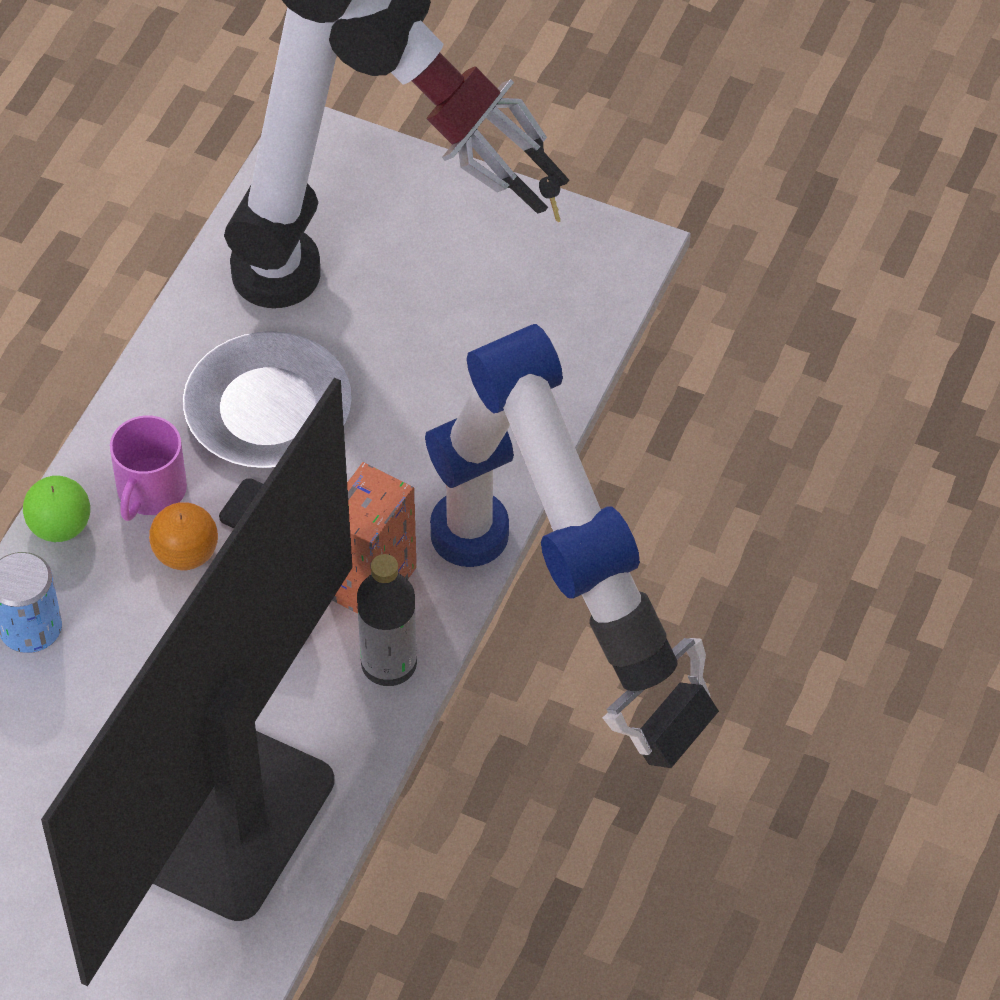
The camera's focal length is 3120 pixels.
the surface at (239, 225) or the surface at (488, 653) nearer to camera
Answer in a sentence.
When the surface at (239, 225) and the surface at (488, 653) are compared by distance to the camera, the closer is the surface at (239, 225).
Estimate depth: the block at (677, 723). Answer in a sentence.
The camera depth at the block at (677, 723) is 3.29 m.
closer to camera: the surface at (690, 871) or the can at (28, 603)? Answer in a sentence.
In the depth comparison of the surface at (690, 871) and the can at (28, 603), the closer one is the can at (28, 603).
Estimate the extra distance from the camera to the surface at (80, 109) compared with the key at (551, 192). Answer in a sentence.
Measured from the camera, the surface at (80, 109) sits behind the key at (551, 192) by 1.65 m.
